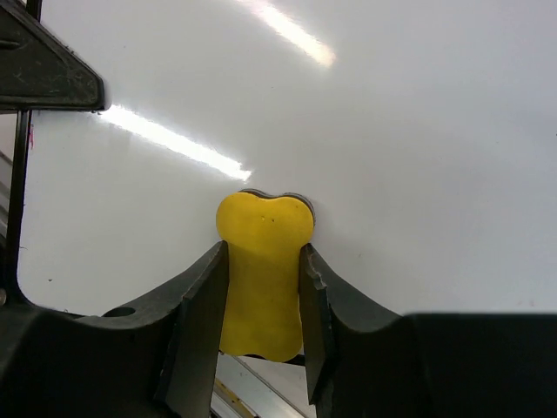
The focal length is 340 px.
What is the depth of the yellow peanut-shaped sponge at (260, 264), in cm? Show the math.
Real size ≈ 7.3 cm
Edge pixels: (251, 356), (267, 194)
Size in the image = sqrt((267 - 251)^2 + (356 - 194)^2) = 163 px
Distance from the camera = focal length * real size / size in the image = 340 * 7.3 / 163 = 15.2 cm
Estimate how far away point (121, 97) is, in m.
0.15
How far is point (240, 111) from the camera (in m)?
0.15
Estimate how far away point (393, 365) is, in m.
0.04
